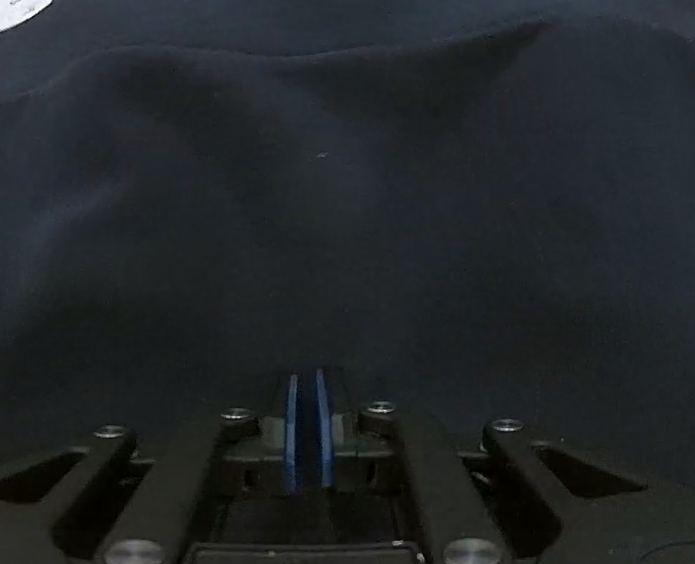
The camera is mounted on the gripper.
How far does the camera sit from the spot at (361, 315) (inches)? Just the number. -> 6.0
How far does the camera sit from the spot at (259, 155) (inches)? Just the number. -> 6.6
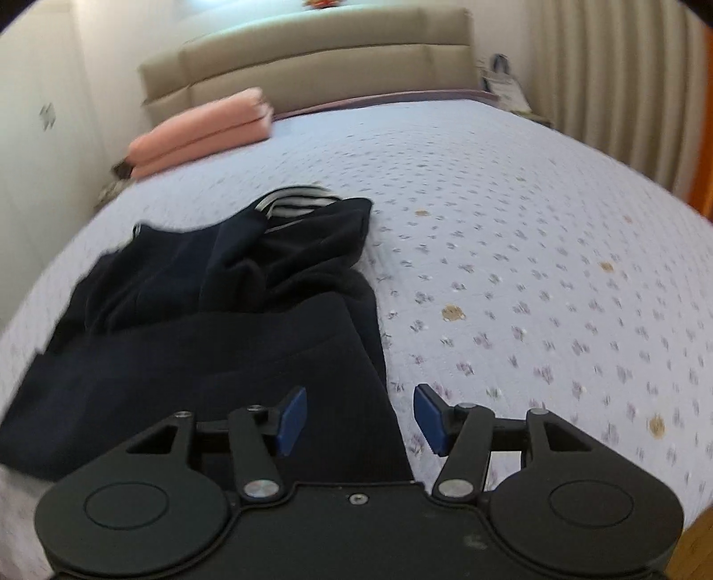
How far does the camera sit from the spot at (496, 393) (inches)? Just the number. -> 10.0
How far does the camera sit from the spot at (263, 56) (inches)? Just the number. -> 50.5
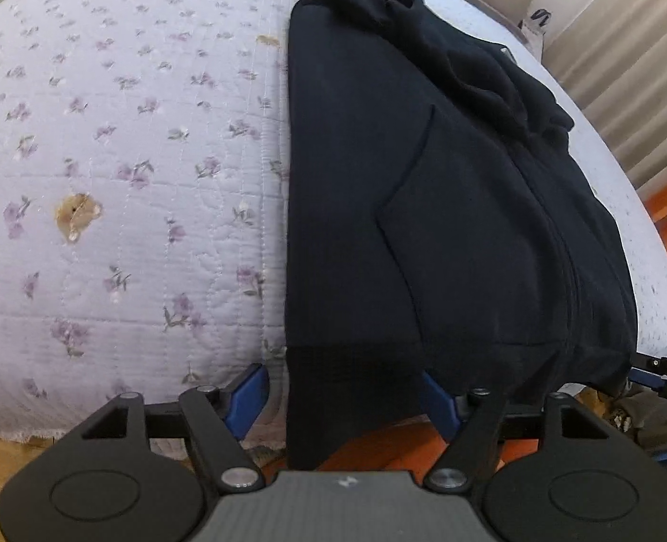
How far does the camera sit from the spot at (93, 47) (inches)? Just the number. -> 7.9
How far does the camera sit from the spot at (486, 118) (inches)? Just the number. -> 13.2
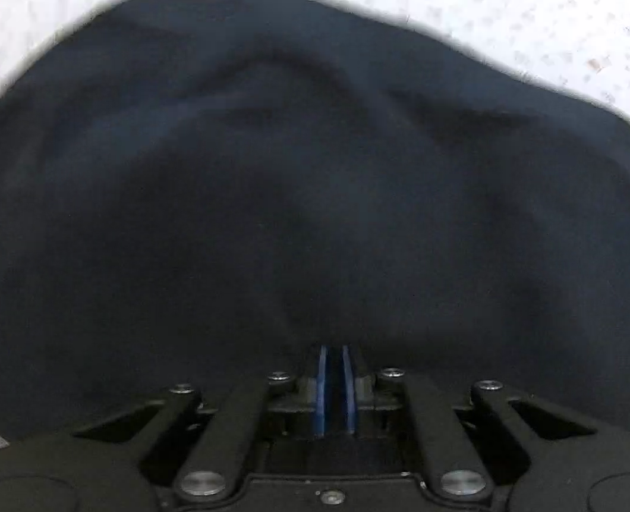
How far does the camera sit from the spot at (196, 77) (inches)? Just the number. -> 7.5
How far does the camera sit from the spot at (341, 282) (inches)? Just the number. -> 5.9
